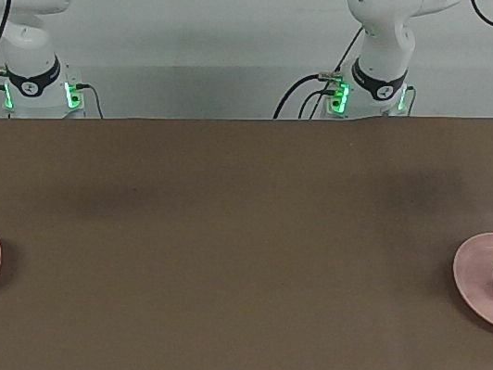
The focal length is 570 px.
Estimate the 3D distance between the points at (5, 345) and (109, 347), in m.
0.17
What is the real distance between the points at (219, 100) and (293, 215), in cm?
105.2
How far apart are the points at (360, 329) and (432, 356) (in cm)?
11.9
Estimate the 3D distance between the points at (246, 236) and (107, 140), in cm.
37.4
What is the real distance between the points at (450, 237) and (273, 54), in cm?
104.6
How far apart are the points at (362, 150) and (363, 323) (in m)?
0.40
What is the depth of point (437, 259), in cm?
102.9
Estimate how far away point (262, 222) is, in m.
1.08
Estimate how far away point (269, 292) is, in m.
0.99
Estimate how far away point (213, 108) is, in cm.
207.5
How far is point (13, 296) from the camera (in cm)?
98.3
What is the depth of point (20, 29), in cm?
120.6
